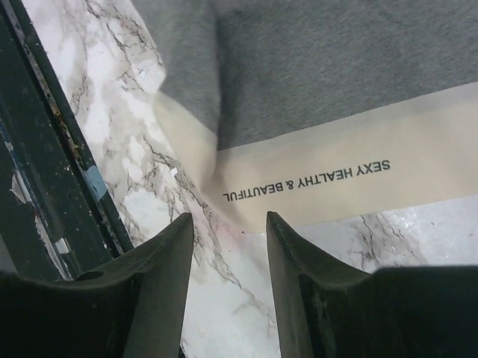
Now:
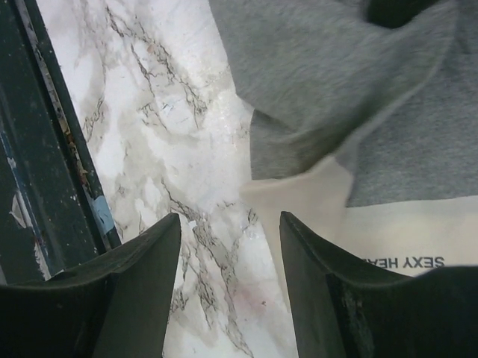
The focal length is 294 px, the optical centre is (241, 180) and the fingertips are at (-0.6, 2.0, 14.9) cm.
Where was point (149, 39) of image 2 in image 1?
[122, 16]
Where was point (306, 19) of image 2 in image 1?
out of view
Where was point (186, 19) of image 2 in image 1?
out of view
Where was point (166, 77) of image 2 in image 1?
[139, 46]
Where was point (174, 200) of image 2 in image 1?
[156, 152]
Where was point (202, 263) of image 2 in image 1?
[186, 205]
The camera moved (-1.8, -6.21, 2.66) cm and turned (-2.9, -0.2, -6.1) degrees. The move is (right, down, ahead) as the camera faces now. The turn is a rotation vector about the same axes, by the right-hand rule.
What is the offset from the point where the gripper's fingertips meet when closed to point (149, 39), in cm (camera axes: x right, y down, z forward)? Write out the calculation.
In image 1: (122, 16)
Lens distortion: small
With the camera's turn undone = (122, 16) rotated by (2.9, 0.2, 6.1) degrees = (139, -16)
Parallax in y = -16 − 39 = -55 px
Pixels from centre = -16 − 180 = -196 px
Depth = (focal length × move down − pixels from centre × move ahead) ÷ parallax = (294 × (-6.21) − (-196) × 2.66) ÷ (-55) = (-1825.74 − (-521.36)) ÷ (-55) = -1304.38 ÷ (-55) = 23.7 cm
Right of the camera ≈ -7.5 cm
Down from the camera ≈ -11.6 cm
From the fingertips = (right, down, depth) − fingertips = (-7.5, -11.6, 23.7) − (-0.6, 2.0, 14.9) = (-6.9, -13.6, 8.8) cm
Between the fingers? no
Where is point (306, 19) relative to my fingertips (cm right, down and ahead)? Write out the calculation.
In image 1: out of view, so can't triangulate
Depth ≈ 16.6 cm
Right of the camera = (x − centre x) × depth ÷ focal length = (306 − 241) × 16.6 ÷ 294 = 3.7 cm
Down from the camera = (y − centre y) × depth ÷ focal length = (19 − 180) × 16.6 ÷ 294 = -9.1 cm
From the fingertips = (right, down, depth) − fingertips = (3.7, -9.1, 16.6) − (-0.6, 2.0, 14.9) = (4.3, -11.1, 1.7) cm
Between the fingers? no
